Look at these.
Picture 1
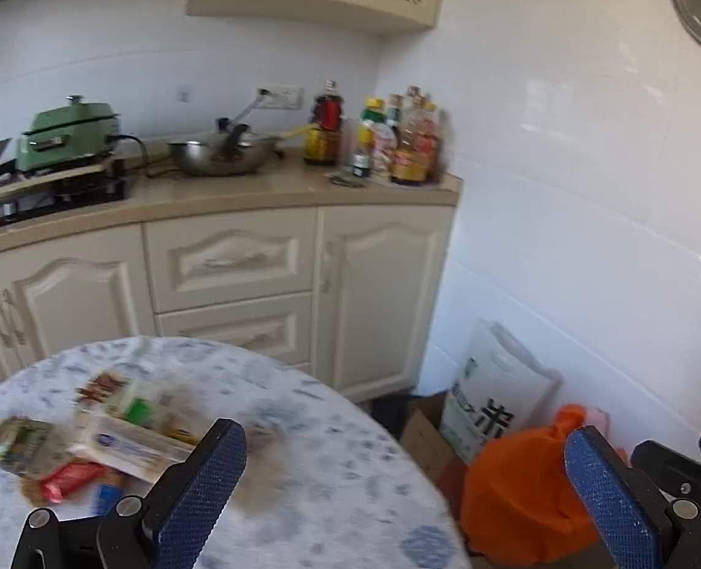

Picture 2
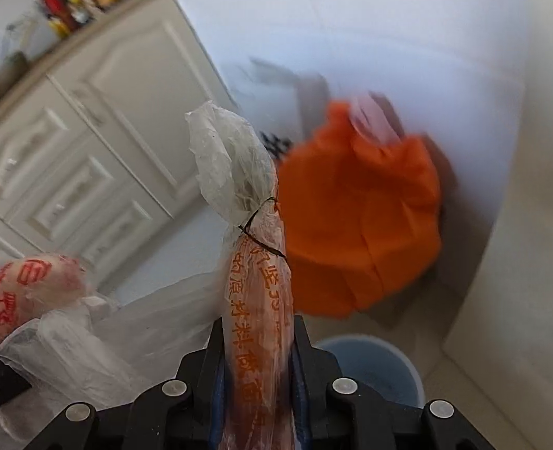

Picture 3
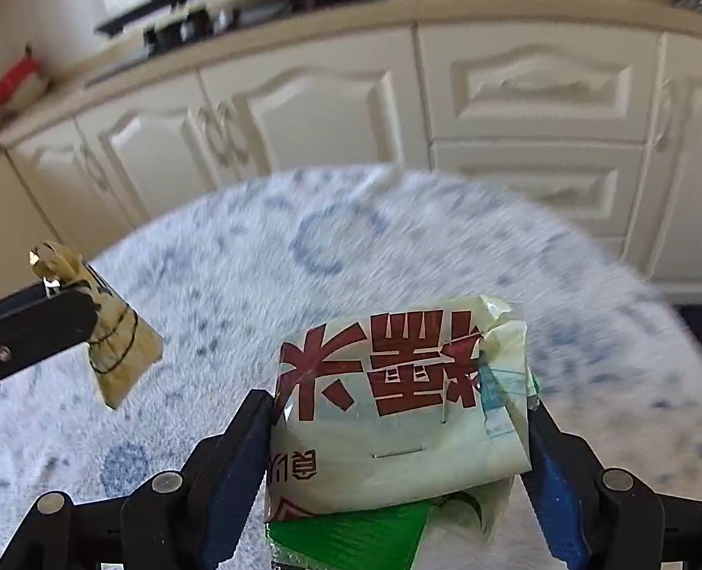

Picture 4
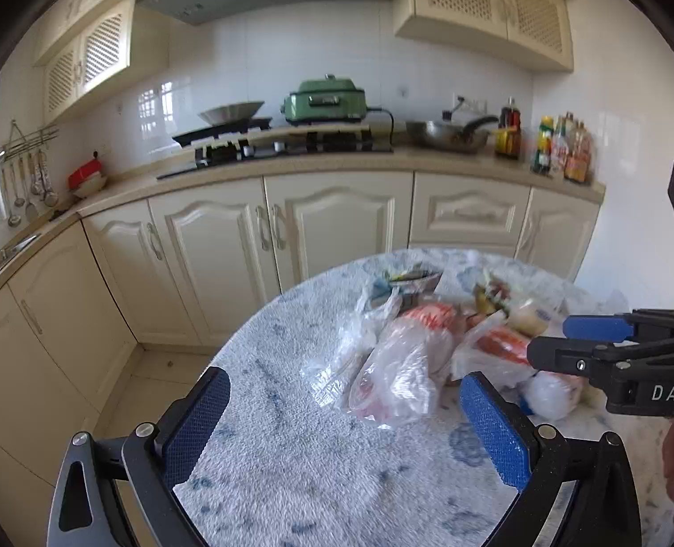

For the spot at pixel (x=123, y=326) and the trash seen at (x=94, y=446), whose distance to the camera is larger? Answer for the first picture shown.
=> The spot at pixel (x=123, y=326)
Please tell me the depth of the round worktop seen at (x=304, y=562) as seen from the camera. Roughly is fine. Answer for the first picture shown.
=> 8 inches
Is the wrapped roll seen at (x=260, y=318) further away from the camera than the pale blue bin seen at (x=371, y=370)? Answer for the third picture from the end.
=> No
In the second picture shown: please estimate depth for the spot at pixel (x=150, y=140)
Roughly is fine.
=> 36 inches
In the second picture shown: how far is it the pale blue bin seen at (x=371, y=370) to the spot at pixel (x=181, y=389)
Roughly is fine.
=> 24 inches
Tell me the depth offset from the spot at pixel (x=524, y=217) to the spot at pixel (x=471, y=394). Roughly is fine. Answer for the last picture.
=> -27 inches
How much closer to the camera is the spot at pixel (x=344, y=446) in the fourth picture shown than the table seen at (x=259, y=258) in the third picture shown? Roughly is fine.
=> 5 inches
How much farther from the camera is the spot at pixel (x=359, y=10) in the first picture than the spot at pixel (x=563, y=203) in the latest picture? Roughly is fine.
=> 9 inches
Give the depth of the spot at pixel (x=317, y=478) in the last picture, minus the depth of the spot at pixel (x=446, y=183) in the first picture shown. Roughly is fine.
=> -35 inches
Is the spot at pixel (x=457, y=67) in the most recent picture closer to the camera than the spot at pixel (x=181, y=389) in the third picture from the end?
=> No
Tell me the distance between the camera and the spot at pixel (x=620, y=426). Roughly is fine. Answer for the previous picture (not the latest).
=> 7 inches
